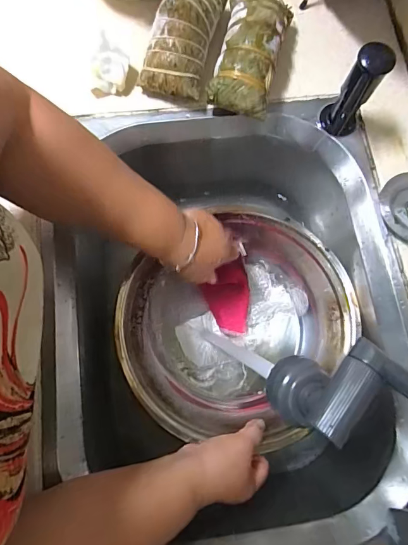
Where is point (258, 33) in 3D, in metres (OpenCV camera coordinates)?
(0.064, -0.280, 0.428)

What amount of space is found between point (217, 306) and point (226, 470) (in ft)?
0.743

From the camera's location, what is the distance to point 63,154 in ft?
1.062

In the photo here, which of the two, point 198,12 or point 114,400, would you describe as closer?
point 198,12

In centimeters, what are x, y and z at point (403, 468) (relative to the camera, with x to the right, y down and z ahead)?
(20.2, 19.5, 40.5)

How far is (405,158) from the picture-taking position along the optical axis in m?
0.476

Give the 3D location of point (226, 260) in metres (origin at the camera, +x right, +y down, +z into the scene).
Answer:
(0.028, -0.017, 0.483)

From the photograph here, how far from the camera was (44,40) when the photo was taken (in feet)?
2.461

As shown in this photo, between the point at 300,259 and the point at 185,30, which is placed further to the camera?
the point at 300,259

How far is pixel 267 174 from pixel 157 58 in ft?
0.857

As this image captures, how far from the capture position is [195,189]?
61.9cm

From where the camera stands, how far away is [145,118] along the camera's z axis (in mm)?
470

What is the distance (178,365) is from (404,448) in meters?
0.279

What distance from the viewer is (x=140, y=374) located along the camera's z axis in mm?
477

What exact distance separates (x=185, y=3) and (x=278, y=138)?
0.641 feet

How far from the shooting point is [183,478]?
37.3cm

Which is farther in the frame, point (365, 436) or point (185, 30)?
point (365, 436)

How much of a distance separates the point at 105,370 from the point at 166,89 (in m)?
0.418

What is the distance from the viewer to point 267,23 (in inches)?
17.16

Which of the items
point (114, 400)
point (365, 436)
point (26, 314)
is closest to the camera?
point (26, 314)

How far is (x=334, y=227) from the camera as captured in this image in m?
0.525

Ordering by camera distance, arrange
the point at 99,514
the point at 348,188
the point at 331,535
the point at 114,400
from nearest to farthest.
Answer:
the point at 99,514 → the point at 331,535 → the point at 348,188 → the point at 114,400

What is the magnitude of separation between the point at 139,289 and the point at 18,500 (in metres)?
0.312
